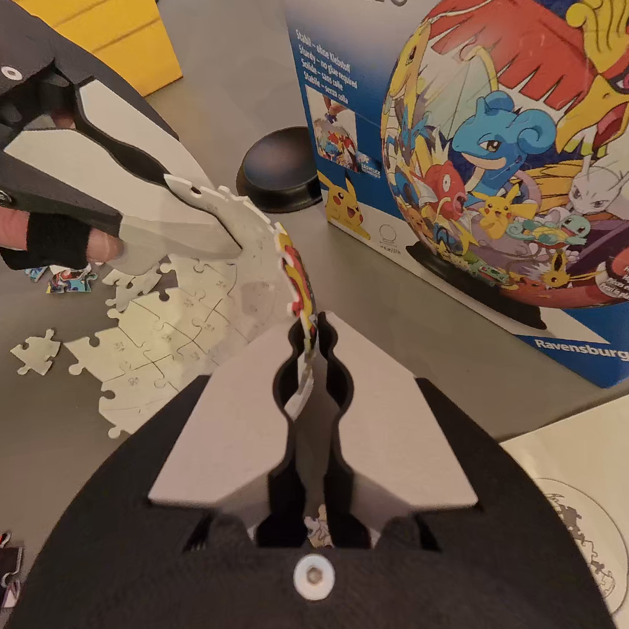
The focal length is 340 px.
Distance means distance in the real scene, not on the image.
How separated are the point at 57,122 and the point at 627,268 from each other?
0.239 metres

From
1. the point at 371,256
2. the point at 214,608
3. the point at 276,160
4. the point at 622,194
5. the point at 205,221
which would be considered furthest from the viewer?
the point at 276,160

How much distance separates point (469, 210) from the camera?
5.90 inches

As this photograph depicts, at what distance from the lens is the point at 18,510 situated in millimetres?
182

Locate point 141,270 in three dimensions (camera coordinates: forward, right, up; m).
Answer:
(0.183, -0.093, 0.022)

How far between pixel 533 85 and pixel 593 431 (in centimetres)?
14.6

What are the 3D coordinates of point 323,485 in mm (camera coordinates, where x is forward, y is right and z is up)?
(161, 4, -86)

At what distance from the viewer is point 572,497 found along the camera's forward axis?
140 mm

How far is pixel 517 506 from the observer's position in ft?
0.197

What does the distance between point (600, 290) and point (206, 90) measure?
399 mm

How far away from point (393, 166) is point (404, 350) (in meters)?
0.094

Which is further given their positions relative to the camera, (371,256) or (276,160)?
(276,160)

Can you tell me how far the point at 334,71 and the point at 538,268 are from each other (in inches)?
4.71

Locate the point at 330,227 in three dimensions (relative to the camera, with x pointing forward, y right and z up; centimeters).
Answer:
(24.8, 1.1, 6.1)

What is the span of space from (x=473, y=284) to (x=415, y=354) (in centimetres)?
4.8

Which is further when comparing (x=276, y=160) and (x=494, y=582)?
(x=276, y=160)

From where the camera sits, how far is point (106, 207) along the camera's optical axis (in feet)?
0.453

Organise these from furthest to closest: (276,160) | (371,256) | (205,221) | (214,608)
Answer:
(276,160), (371,256), (205,221), (214,608)

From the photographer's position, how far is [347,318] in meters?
0.208

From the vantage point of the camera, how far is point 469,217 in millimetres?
152

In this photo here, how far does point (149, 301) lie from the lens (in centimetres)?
19.1

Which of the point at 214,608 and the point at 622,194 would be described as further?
the point at 622,194

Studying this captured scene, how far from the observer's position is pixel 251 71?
0.376 meters
